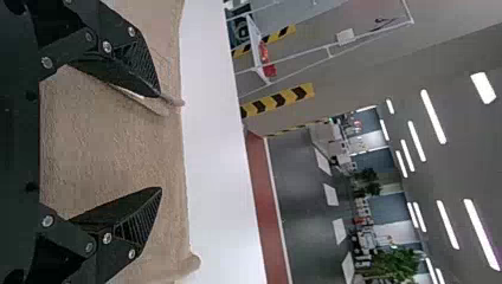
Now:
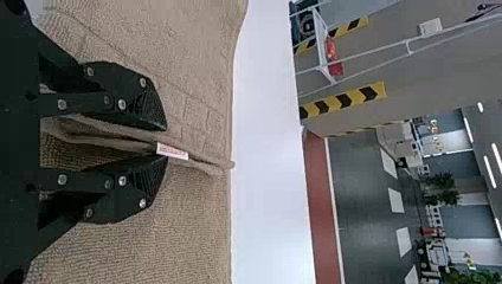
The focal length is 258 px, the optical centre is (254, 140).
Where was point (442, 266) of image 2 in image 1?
[371, 249]
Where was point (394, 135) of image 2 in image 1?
[326, 135]
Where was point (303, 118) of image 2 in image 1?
[243, 118]
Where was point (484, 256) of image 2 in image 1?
[402, 236]
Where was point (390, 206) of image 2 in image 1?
[325, 200]
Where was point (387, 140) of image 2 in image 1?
[320, 139]
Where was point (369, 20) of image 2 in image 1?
[296, 29]
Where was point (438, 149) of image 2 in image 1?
[362, 147]
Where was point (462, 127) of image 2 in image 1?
[379, 127]
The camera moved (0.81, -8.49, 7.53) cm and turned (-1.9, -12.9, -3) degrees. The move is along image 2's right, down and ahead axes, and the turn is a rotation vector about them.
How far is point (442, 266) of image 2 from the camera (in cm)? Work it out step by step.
In image 1: (371, 249)
Lens distortion: small
Corrected for the turn = (371, 249) rotated by (1.9, 12.9, 3) degrees = (441, 262)
Parallax in y = 262 - 266 = -4 px, too small to triangulate
Depth by eye ≈ 732.3 cm
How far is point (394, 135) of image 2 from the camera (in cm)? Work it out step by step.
In image 1: (326, 135)
Lens distortion: small
Corrected for the turn = (326, 135) rotated by (1.9, 12.9, 3) degrees = (395, 131)
Parallax in y = 131 - 135 = -4 px, too small to triangulate
Depth by eye ≈ 634.1 cm
